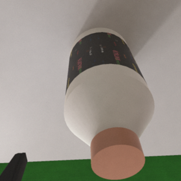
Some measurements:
From the spot at pixel 160,5 to the bottle at pixel 107,102 it is 13.4 cm.
Looking at the bottle at pixel 107,102 and the spot at pixel 160,5, what sits nearer the lens is the bottle at pixel 107,102.
The spot at pixel 9,45 has a depth from the camera of 22.3 cm.
